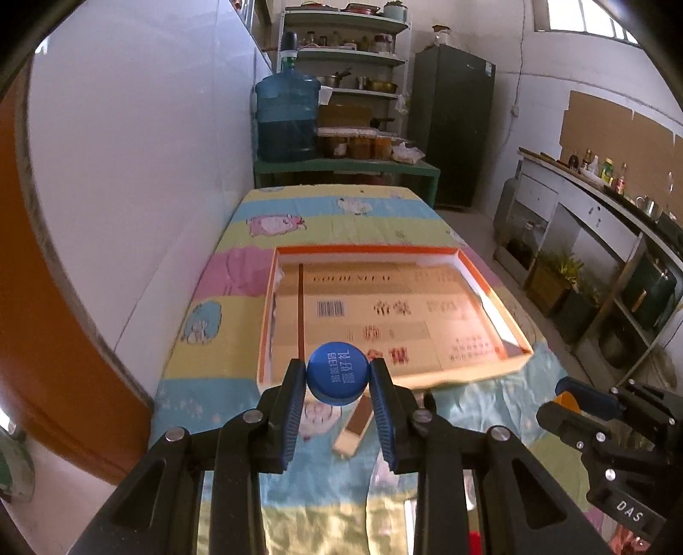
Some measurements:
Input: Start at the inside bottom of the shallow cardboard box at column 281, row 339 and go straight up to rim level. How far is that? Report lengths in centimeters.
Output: 2.7
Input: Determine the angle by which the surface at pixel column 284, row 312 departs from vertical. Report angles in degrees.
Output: 86
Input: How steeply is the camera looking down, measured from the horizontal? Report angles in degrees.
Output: 36
